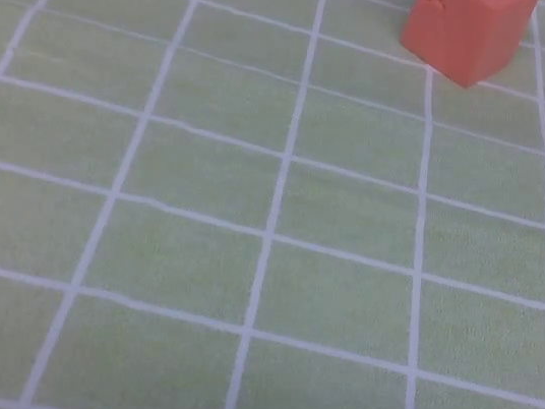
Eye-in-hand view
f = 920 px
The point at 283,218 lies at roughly 30 centimetres from the camera.
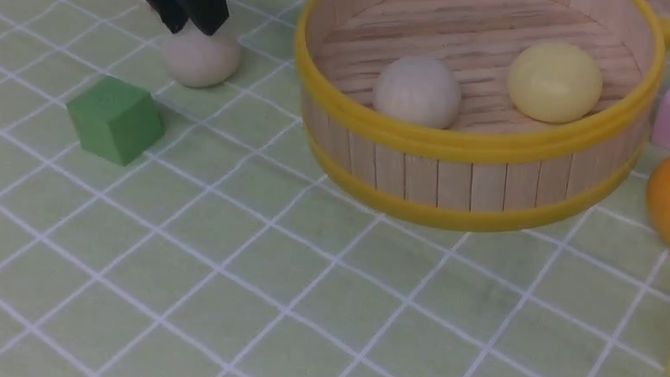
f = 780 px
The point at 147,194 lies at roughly 47 centimetres from the camera.
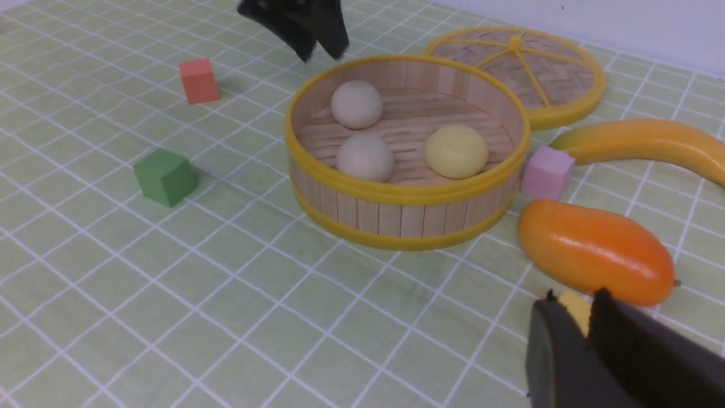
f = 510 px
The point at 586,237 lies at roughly 38 centimetres from the camera.
